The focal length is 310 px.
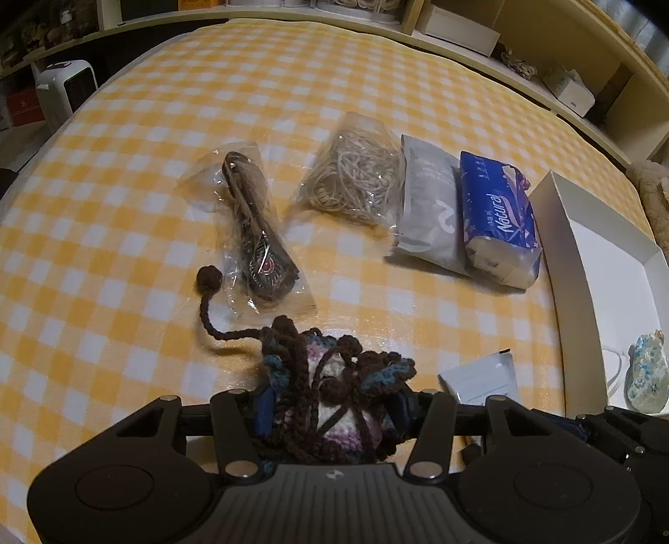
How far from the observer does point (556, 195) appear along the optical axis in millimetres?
254

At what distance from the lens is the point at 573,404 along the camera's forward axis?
197 millimetres

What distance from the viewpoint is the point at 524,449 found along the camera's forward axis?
60 mm

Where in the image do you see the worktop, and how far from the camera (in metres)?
(126, 168), 0.204 metres

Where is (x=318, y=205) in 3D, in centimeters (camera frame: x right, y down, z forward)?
(-1.1, -7.3, 22.2)

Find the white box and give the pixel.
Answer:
(602, 234)

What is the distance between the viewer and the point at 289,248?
0.700ft

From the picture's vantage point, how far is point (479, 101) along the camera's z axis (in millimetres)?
372

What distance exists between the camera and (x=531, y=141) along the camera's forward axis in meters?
0.365

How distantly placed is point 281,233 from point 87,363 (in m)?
0.161

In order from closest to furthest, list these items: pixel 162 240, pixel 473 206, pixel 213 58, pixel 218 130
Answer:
pixel 162 240 → pixel 473 206 → pixel 218 130 → pixel 213 58

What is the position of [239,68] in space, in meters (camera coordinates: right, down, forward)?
(-0.116, -0.288, 0.288)

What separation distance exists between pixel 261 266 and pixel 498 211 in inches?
7.17

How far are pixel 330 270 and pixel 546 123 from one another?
55.3 cm

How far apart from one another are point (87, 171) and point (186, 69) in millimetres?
195

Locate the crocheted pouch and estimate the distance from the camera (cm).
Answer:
(335, 377), 12.4 cm

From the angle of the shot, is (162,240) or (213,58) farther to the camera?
(213,58)

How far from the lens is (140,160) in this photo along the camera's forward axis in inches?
8.25

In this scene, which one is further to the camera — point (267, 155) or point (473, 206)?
point (267, 155)

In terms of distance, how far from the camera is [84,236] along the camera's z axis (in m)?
0.175
